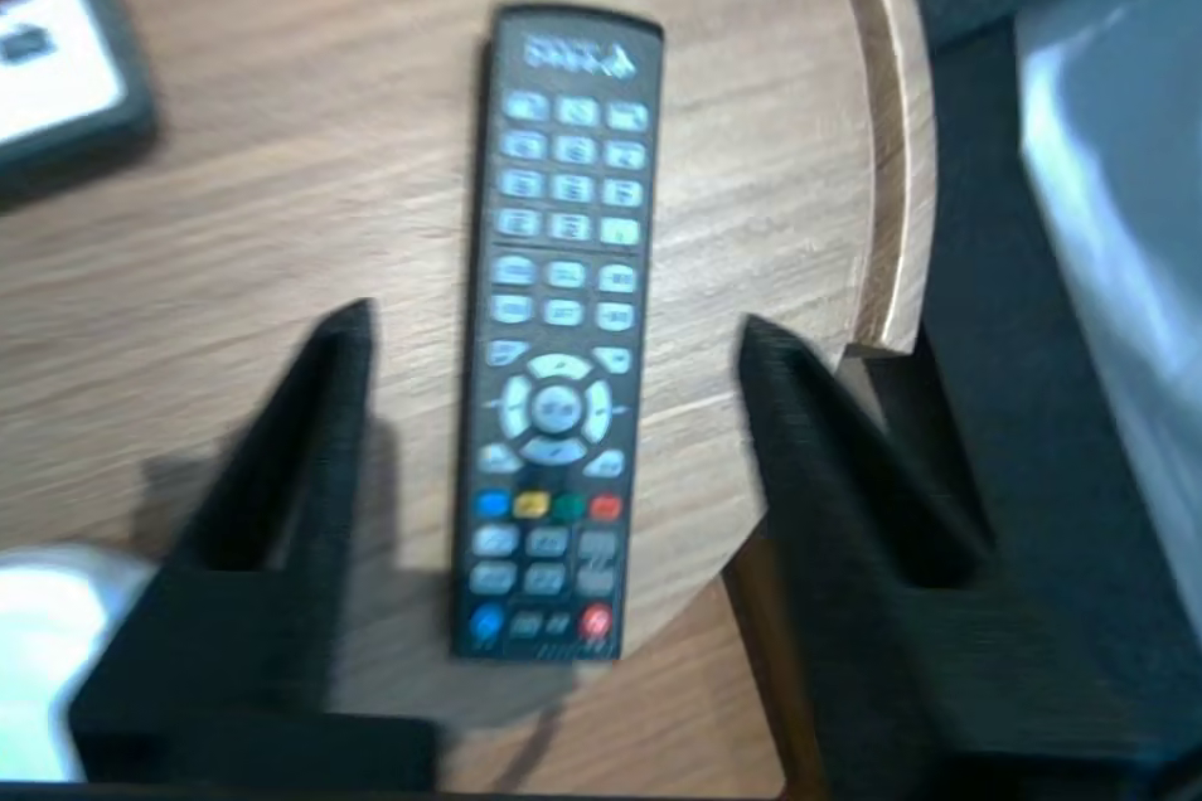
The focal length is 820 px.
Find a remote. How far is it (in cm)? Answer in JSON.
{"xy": [517, 383], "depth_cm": 24.3}
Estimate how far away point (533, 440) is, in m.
0.246
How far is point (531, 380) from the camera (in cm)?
24.4
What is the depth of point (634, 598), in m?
0.268
